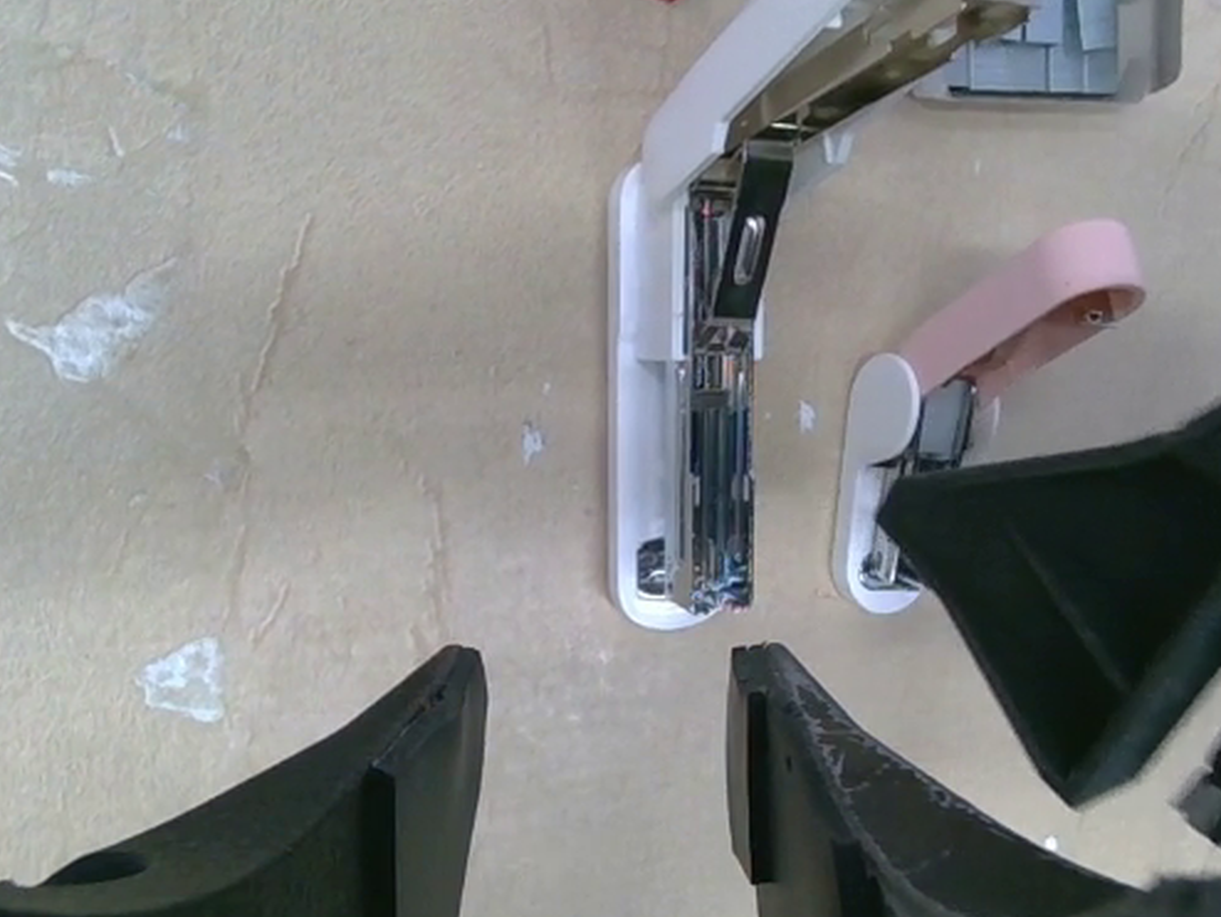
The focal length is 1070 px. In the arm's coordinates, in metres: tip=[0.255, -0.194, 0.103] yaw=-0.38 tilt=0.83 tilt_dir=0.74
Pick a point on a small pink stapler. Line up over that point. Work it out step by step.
Small pink stapler: at (1064, 292)
Going straight down, the gripper lands at: (454, 561)
Gap right in the image: about 0.105 m
Gap up in the image: about 0.057 m
Image right, in the arm's axes = (cos(yaw), sin(yaw)) = (cos(-0.38), sin(-0.38)) = (0.929, -0.371)
Image up, in the arm's axes = (-sin(yaw), cos(yaw)) = (0.371, 0.929)
Move = gap right * image right + gap up * image up = 0.105 * (0.929, -0.371) + 0.057 * (0.371, 0.929) = (0.119, 0.014) m
Goal = tip + move = (0.255, -0.194) + (0.119, 0.014) = (0.374, -0.180) m
Length of the move = sqrt(0.119^2 + 0.014^2) = 0.120 m
Lined up before moving (within 0.02 m)? 0.120 >= 0.02, so no
